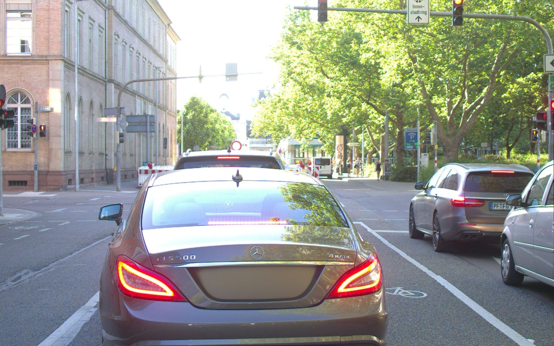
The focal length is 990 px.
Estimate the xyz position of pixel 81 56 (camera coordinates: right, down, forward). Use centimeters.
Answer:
(-920, -534, 4695)

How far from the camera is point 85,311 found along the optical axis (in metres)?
9.87

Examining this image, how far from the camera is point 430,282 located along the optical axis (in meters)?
12.2

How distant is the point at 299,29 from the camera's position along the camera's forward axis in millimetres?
70184

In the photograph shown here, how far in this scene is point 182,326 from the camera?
18.5 ft

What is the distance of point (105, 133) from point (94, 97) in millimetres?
3834

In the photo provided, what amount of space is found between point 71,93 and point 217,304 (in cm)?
3998

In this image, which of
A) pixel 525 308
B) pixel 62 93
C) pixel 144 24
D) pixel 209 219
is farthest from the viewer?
pixel 144 24

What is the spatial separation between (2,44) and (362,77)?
91.7ft

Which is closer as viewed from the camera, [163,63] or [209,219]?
[209,219]

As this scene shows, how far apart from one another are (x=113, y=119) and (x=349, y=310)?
43.2 meters

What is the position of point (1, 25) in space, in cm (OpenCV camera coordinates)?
(-1225, -643, 4430)

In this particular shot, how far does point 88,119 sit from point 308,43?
24.4 m

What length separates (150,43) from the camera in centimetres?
6976

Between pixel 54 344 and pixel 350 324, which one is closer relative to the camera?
pixel 350 324

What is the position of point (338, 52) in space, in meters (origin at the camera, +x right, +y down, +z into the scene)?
(4.28, -7.86, 66.87)

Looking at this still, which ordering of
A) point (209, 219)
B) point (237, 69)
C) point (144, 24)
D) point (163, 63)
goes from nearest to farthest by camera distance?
point (209, 219) < point (237, 69) < point (144, 24) < point (163, 63)

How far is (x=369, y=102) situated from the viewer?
69.3m

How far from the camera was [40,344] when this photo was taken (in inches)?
326

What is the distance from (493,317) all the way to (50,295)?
16.1 feet

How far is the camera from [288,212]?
252 inches

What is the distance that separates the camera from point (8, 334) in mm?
8759

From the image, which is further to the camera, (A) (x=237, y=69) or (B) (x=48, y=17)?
(A) (x=237, y=69)
